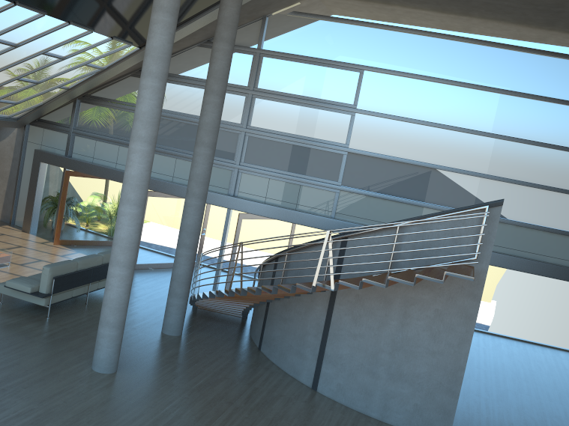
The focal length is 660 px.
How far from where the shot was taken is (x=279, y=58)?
15237 mm

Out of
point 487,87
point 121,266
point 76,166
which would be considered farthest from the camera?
point 76,166

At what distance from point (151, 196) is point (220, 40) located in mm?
5774

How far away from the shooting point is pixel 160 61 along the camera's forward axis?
9271mm

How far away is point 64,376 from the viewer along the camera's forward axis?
9.45m

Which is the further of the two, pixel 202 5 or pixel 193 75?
pixel 193 75

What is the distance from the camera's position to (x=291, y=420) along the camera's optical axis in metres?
9.52

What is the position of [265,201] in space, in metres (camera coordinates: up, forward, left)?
(0.28, 15.58, 0.46)

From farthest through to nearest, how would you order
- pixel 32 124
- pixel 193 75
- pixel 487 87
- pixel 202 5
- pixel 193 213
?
1. pixel 32 124
2. pixel 193 75
3. pixel 487 87
4. pixel 202 5
5. pixel 193 213

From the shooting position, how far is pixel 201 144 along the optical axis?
1162 centimetres

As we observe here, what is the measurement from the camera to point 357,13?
16.1 m

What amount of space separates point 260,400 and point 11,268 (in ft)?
23.5

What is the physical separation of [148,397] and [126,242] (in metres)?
2.21

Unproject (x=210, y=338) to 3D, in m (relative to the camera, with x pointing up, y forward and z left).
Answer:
(-2.31, 12.33, 1.37)

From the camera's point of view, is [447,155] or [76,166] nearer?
[447,155]

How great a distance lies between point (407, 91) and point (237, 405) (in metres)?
8.20

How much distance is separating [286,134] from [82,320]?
6.28 m

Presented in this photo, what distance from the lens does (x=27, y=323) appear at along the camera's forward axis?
1117cm

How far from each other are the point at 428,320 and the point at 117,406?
453cm

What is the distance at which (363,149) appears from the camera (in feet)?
49.2

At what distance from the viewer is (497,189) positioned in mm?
14723

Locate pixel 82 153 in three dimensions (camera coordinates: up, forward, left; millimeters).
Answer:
(1555, 17265, 5294)

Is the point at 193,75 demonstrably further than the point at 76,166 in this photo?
No
